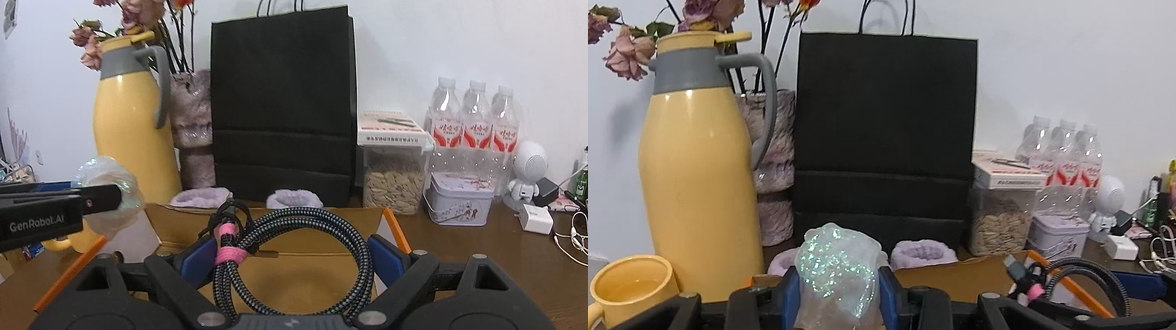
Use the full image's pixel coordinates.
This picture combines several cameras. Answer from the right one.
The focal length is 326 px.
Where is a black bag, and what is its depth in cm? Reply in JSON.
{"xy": [885, 140], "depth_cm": 44.5}
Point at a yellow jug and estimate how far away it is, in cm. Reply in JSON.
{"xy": [699, 188], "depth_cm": 30.9}
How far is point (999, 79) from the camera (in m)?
0.497
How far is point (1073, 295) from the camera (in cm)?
26.5
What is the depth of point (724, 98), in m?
0.322
